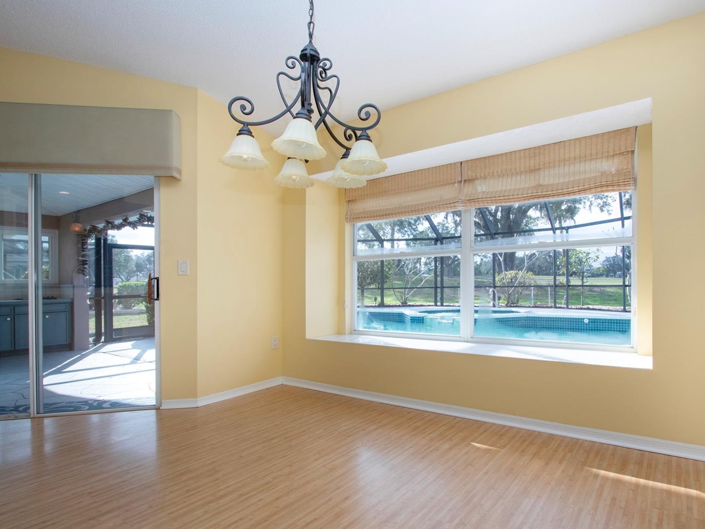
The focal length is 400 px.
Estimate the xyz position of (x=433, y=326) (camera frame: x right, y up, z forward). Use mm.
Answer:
(815, -616, 3981)

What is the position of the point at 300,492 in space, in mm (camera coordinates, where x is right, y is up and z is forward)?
(-262, -1167, 2059)

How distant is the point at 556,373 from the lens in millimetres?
2713

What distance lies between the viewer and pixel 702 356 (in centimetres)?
220

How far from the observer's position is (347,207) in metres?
4.52

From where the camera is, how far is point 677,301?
2.28 meters

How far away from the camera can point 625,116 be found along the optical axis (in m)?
2.65

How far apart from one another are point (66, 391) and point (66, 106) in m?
2.31

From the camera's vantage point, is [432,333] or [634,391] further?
[432,333]

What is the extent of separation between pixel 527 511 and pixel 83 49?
13.8 feet

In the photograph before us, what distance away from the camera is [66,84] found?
3.34 meters

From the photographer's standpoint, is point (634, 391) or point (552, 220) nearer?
point (634, 391)

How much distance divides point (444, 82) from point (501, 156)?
2.70 feet

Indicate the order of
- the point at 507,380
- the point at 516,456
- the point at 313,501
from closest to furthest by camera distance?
1. the point at 313,501
2. the point at 516,456
3. the point at 507,380

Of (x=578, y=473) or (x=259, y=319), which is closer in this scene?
(x=578, y=473)

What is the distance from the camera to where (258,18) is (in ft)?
8.47

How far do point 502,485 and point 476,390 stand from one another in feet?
3.42

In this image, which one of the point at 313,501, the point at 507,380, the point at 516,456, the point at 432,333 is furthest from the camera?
the point at 432,333

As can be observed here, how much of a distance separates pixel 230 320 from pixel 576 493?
3.02m

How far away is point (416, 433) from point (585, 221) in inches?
83.9

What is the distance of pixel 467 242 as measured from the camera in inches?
147

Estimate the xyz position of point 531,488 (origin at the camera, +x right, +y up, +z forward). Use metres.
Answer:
(0.93, -1.16, 2.02)

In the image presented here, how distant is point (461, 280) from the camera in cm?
376
